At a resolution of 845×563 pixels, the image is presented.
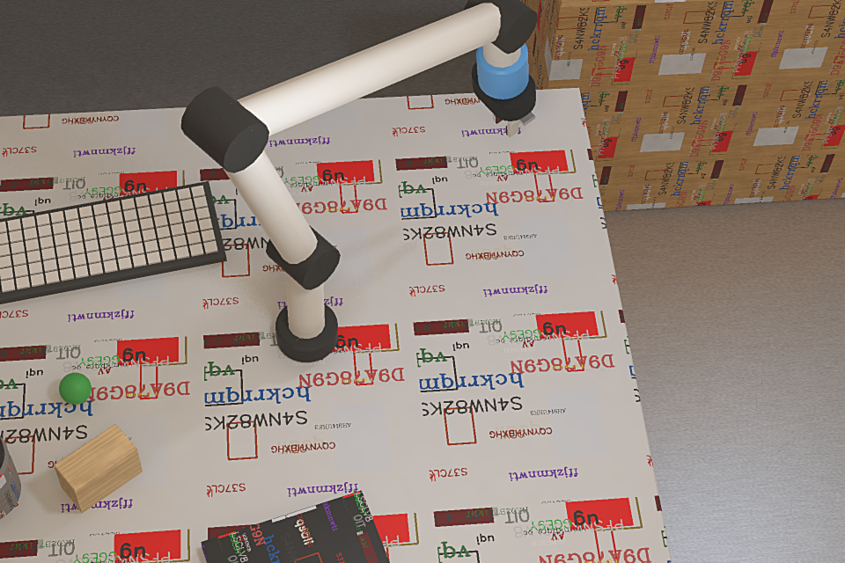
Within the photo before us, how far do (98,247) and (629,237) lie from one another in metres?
1.501

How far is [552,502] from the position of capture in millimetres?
1927

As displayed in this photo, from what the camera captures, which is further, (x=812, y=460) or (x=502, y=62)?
(x=812, y=460)

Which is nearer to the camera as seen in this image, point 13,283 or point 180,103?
point 13,283

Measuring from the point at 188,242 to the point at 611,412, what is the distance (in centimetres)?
59.9

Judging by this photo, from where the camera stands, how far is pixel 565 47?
2.910 meters

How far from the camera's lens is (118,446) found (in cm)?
188.1

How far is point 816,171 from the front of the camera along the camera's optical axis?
10.846 ft

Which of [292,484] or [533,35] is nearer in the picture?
[292,484]

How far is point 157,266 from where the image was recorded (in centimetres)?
208.3

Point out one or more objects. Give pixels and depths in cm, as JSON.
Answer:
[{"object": "block", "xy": [99, 468], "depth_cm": 186.4}]

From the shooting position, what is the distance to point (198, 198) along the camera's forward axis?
2.144 meters

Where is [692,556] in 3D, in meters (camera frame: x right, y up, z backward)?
(0.498, -0.507, -2.921)

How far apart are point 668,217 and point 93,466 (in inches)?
70.05

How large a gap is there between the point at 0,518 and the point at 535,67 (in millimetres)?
1608

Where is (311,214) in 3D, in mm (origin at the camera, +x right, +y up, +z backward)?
(-152, 92, -2157)

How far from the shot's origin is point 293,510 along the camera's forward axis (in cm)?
190.9

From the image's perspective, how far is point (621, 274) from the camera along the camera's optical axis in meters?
3.269
